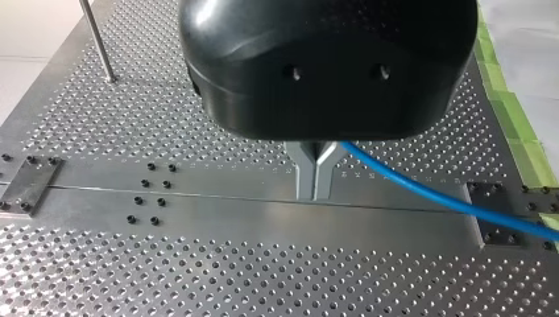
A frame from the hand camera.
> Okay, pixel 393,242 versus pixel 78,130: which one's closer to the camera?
Pixel 393,242
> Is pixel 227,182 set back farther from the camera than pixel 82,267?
Yes
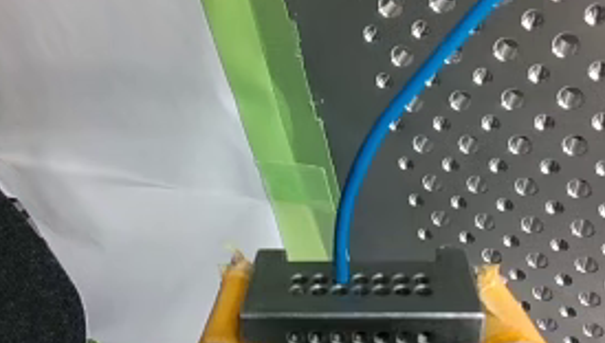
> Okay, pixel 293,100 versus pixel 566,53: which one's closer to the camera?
Pixel 566,53
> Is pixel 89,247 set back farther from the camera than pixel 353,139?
Yes
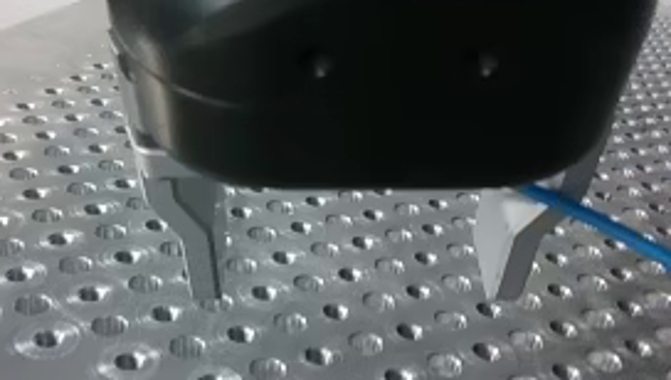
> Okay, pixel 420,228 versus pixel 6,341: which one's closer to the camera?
Pixel 6,341
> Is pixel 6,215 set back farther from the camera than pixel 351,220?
No
